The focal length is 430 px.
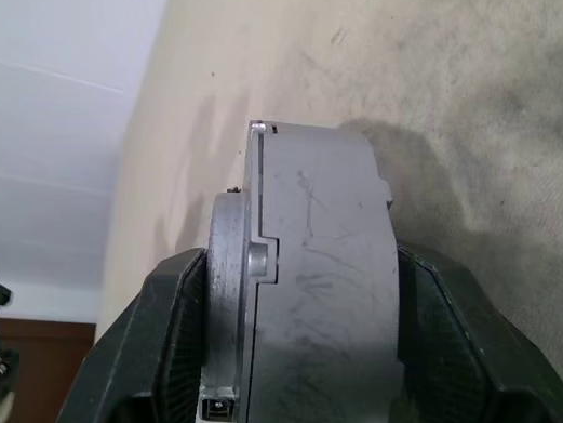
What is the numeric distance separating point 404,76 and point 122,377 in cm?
9.7

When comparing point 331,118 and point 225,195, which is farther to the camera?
point 331,118

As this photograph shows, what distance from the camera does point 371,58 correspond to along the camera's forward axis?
0.420 feet

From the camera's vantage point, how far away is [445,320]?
0.07 m

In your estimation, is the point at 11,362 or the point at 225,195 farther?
the point at 11,362

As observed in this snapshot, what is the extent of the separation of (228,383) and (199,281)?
2.1cm

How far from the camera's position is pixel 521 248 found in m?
0.08

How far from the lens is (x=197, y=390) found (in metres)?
0.08

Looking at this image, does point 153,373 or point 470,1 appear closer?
point 153,373

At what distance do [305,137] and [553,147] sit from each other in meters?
0.05

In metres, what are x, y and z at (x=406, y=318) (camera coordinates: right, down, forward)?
(0.024, 0.021, 0.083)

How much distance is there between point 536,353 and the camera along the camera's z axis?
2.58 inches

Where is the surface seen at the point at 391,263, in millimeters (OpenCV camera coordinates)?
(20, 10, 80)

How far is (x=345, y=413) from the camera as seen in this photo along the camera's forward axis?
75mm

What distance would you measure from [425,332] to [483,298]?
1.1 cm

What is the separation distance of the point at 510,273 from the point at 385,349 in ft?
0.09

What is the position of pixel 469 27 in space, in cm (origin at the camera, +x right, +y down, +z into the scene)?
(4.2, -4.1, 9.8)

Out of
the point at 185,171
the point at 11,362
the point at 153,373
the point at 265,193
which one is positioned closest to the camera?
the point at 153,373

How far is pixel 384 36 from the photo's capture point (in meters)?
0.12

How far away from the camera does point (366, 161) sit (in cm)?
9.7

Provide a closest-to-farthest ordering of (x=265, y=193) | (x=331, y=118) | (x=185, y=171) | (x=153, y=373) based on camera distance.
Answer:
(x=153, y=373) < (x=265, y=193) < (x=331, y=118) < (x=185, y=171)

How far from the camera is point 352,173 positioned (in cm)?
9.2
